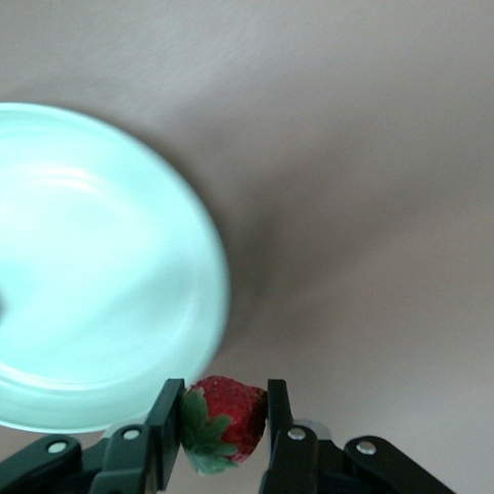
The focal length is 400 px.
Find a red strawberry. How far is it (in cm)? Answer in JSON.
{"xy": [223, 411], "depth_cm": 13.7}
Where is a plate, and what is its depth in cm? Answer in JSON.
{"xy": [43, 203], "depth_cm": 22.2}
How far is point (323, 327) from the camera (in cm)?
26.6
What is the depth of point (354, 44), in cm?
21.1
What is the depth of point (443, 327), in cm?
27.2
